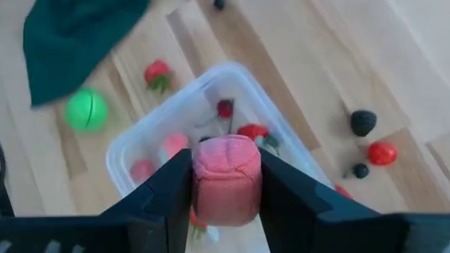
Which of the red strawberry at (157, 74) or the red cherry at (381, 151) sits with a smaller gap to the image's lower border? the red cherry
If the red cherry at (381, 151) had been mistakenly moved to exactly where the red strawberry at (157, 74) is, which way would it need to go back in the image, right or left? right
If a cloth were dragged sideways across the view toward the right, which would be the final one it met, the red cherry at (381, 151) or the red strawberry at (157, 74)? the red cherry
